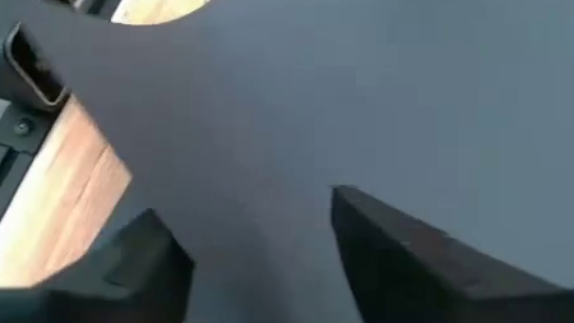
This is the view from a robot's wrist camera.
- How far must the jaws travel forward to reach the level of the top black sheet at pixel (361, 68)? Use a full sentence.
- The forward offset of the top black sheet at pixel (361, 68) from the gripper's fingertips along the gripper's pointing direction is 111 millimetres.
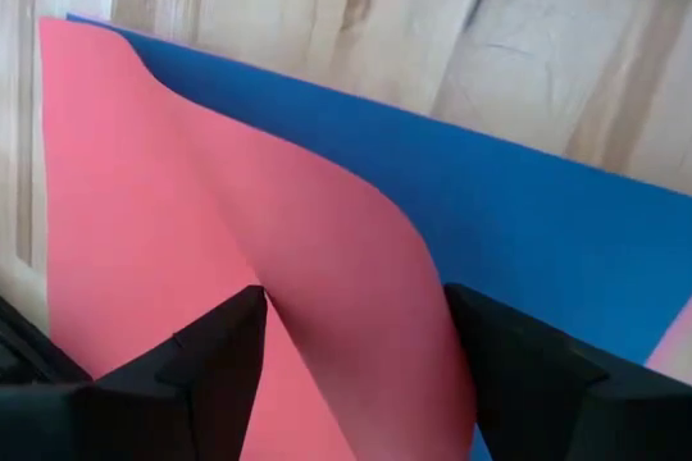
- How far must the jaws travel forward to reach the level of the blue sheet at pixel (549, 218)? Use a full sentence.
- The forward offset of the blue sheet at pixel (549, 218) from the gripper's fingertips along the gripper's pointing direction is 29 millimetres.
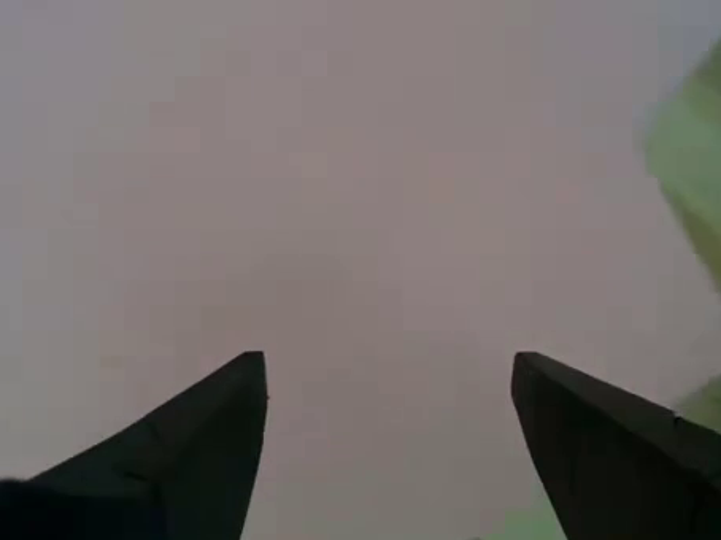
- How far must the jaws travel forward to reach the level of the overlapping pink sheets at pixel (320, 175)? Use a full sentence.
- The forward offset of the overlapping pink sheets at pixel (320, 175) from the gripper's fingertips along the gripper's pointing direction is 61 millimetres.
